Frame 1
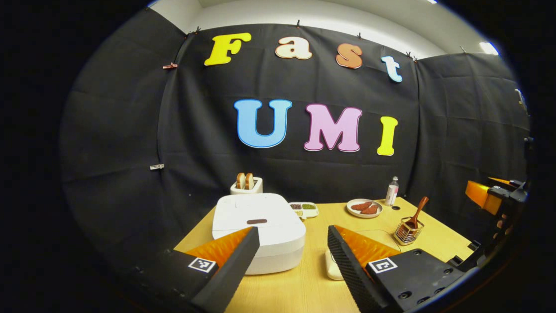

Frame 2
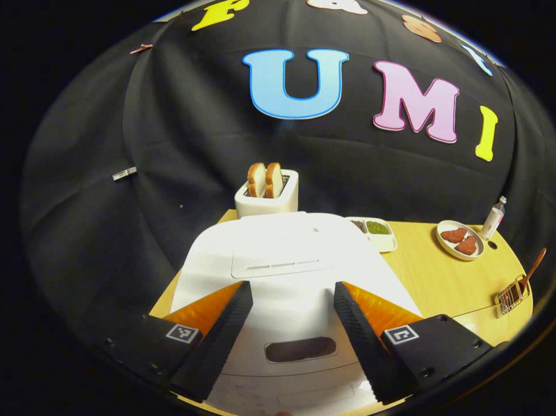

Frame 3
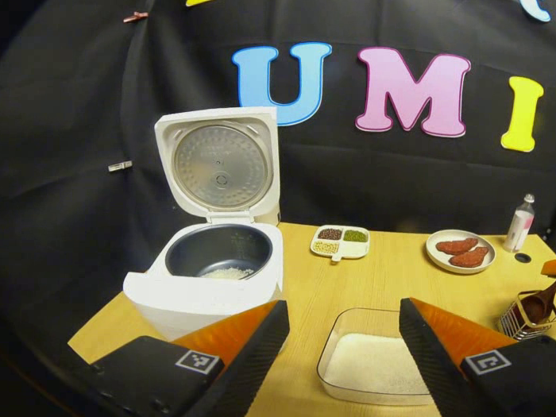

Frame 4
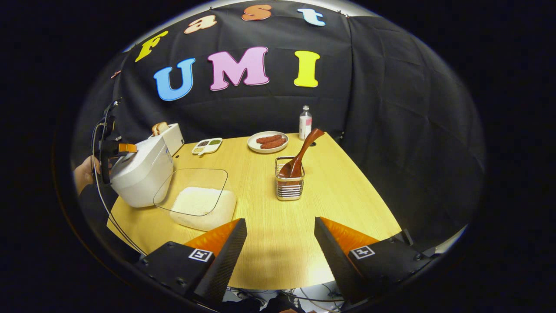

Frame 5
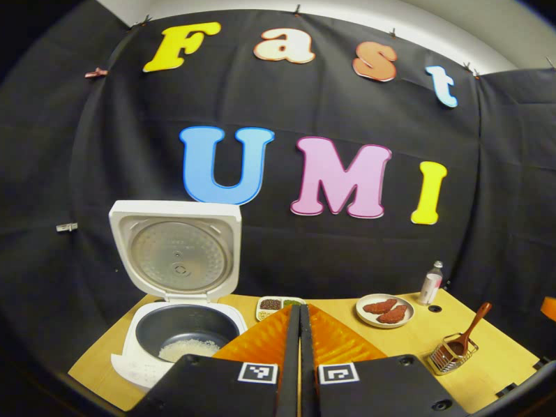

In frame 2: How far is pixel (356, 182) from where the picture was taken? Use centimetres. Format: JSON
{"result_cm": 58}
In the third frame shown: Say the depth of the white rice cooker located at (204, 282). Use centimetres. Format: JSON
{"result_cm": 32}
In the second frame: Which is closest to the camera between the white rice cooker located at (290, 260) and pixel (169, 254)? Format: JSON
{"result": "white rice cooker located at (290, 260)"}
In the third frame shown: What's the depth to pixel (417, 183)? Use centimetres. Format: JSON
{"result_cm": 72}
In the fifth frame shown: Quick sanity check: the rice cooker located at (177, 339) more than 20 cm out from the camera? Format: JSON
{"result": true}
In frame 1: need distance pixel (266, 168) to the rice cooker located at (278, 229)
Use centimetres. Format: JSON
{"result_cm": 60}
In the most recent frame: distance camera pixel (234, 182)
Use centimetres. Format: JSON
{"result_cm": 75}
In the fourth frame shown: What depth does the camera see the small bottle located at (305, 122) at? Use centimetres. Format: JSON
{"result_cm": 64}
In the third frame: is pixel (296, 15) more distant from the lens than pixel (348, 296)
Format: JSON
{"result": true}
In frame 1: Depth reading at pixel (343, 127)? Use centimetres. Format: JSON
{"result_cm": 87}
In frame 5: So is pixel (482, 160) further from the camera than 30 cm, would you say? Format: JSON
{"result": true}
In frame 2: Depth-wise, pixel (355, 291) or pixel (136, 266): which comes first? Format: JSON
{"result": "pixel (355, 291)"}
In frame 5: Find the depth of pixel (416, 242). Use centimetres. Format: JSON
{"result_cm": 80}
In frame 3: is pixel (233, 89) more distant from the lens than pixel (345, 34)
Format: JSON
{"result": true}
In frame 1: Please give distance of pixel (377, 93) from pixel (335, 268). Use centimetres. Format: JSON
{"result_cm": 109}
